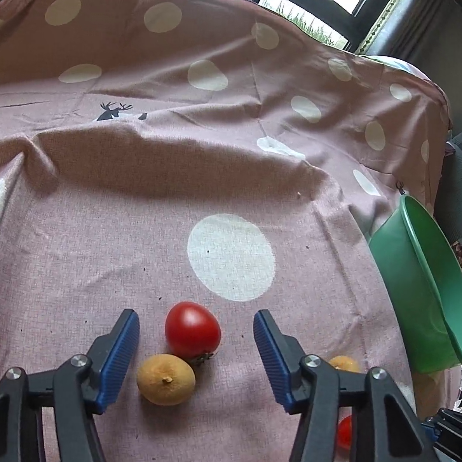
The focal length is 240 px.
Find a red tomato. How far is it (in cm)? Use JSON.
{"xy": [191, 330], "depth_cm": 10.8}
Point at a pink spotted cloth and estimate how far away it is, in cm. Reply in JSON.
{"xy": [103, 158], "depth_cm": 15.5}
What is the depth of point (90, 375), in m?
0.069
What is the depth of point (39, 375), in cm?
6.7
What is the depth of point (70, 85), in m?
0.229
